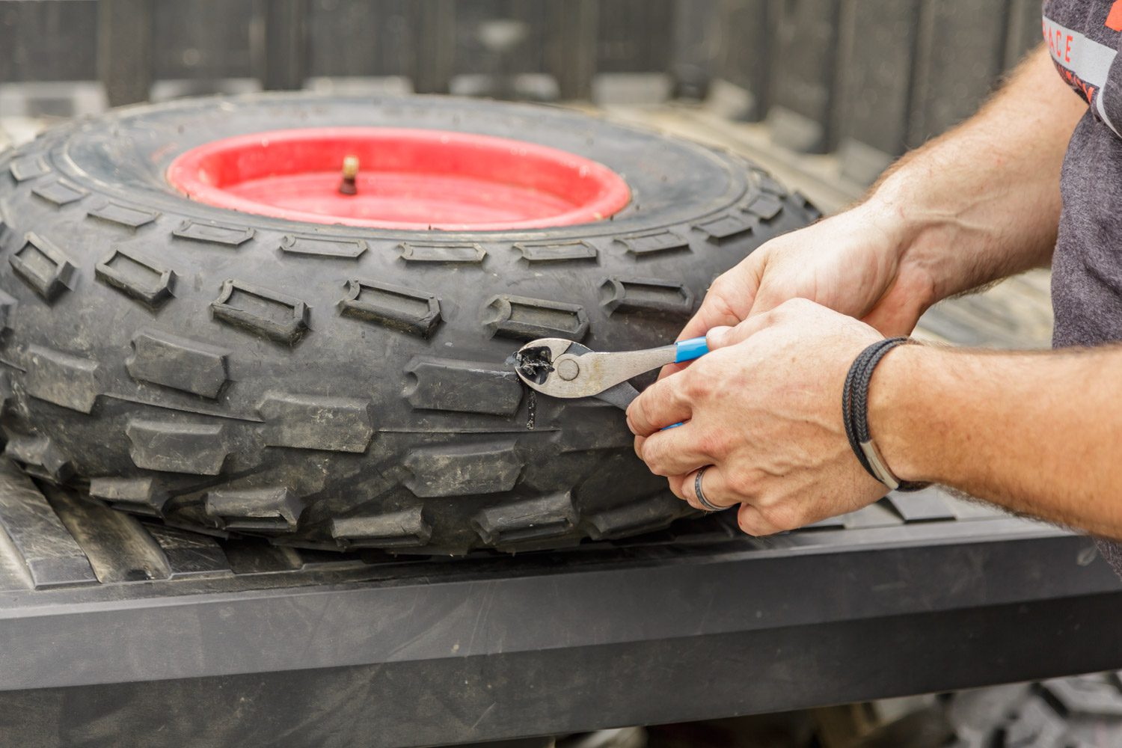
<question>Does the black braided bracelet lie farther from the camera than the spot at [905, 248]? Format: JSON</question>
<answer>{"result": false}</answer>
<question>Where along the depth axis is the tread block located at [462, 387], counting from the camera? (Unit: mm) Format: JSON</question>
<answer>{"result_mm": 811}</answer>
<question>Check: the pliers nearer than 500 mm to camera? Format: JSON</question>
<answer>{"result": false}</answer>
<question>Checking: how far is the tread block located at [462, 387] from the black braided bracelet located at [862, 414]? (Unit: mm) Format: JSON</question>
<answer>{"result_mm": 182}</answer>
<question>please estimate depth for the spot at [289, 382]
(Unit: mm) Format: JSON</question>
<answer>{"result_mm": 814}</answer>
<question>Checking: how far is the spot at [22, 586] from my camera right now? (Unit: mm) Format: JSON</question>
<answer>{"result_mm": 827}</answer>
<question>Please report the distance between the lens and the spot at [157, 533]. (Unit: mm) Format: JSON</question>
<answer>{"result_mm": 884}</answer>
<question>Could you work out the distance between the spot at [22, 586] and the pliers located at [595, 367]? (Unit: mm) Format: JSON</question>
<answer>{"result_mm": 278}</answer>
